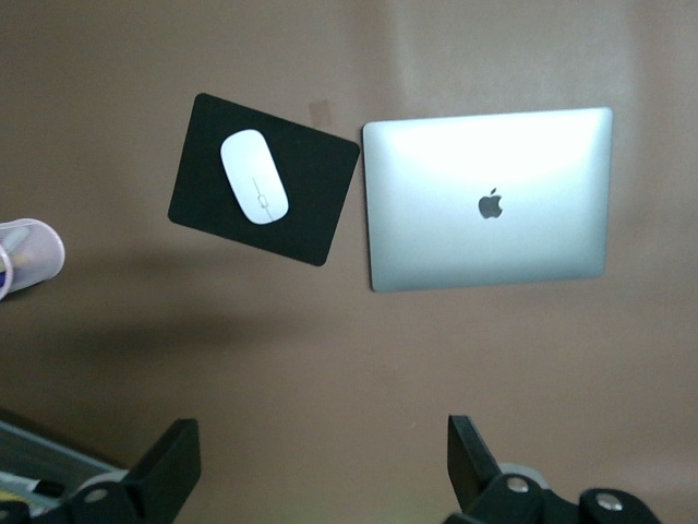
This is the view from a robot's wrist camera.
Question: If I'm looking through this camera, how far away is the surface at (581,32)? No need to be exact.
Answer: Approximately 489 mm.

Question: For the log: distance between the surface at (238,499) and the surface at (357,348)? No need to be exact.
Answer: Approximately 293 mm.

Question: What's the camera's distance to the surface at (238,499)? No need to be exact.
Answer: Approximately 616 mm.

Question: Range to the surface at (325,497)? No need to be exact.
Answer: Approximately 617 mm.

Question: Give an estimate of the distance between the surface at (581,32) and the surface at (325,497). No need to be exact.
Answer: Approximately 697 mm.

